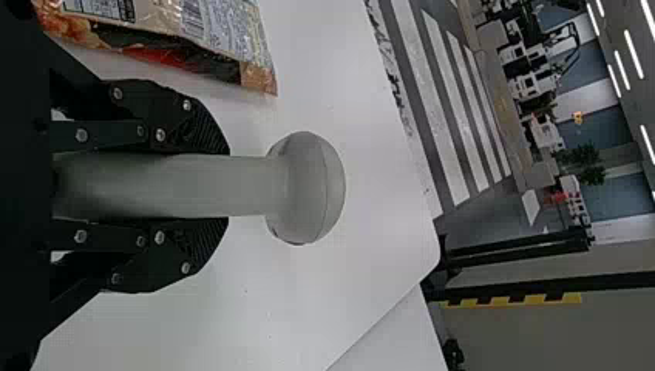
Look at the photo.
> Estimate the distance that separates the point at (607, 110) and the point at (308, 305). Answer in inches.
604.1
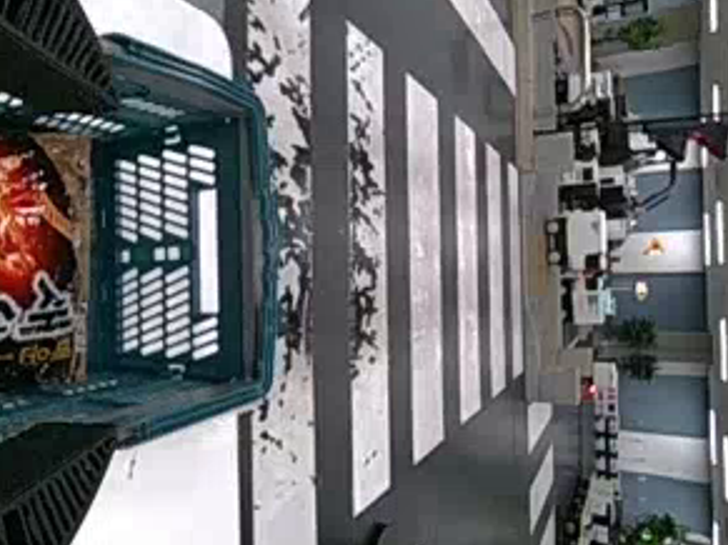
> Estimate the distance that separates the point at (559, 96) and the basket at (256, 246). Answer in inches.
345.8
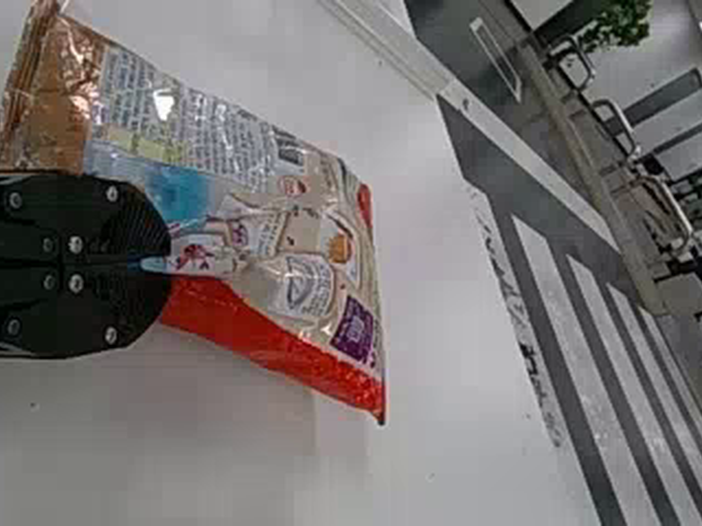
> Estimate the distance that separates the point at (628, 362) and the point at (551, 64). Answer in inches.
242.7
